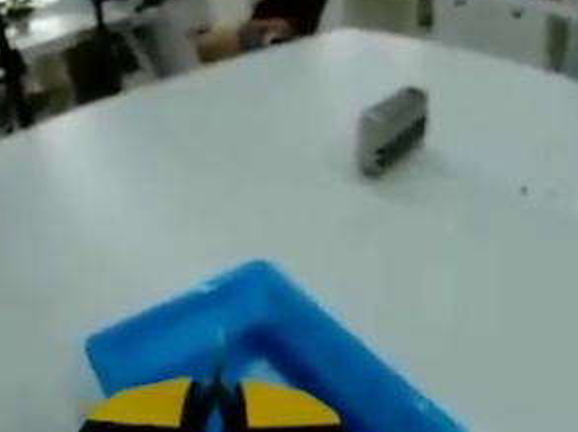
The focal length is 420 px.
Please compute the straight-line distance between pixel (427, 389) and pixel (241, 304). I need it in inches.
Approximately 5.2 in

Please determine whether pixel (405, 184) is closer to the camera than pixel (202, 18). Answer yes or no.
Yes

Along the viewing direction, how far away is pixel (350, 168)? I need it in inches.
Approximately 18.2 in

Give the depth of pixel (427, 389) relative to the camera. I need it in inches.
Approximately 9.4 in

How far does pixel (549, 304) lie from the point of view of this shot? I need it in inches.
Approximately 11.2 in

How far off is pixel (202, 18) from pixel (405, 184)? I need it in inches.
Approximately 167.8 in

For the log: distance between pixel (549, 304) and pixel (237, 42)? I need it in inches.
Approximately 78.0 in

